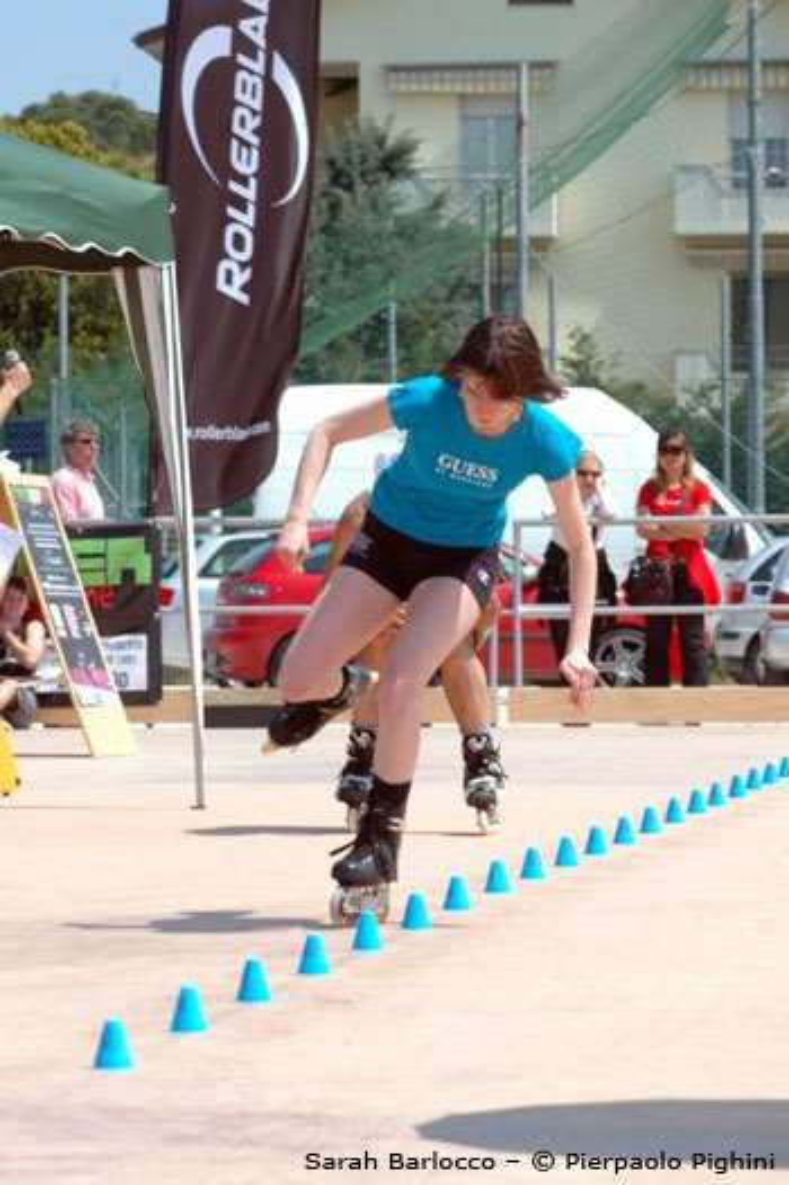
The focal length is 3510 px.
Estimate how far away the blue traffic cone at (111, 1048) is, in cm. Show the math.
Opposite edges: (113, 1018), (113, 1072)
True span: about 11.0 cm
Span in pixels = 1072 - 1018 = 54 px
Depth = focal length * true span / span in pixels = 3510 * 11.0 / 54 = 715.0 cm
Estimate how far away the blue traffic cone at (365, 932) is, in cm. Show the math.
Opposite edges: (367, 910), (367, 954)
True span: about 11.6 cm
Span in pixels = 954 - 910 = 44 px
Depth = focal length * true span / span in pixels = 3510 * 11.6 / 44 = 925.4 cm
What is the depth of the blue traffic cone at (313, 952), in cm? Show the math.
Opposite edges: (313, 933), (313, 976)
True span: about 10.7 cm
Span in pixels = 976 - 933 = 43 px
Depth = focal length * true span / span in pixels = 3510 * 10.7 / 43 = 873.4 cm
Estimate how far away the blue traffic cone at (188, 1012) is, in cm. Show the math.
Opposite edges: (188, 984), (188, 1034)
True span: about 11.0 cm
Span in pixels = 1034 - 984 = 50 px
Depth = focal length * true span / span in pixels = 3510 * 11.0 / 50 = 772.2 cm
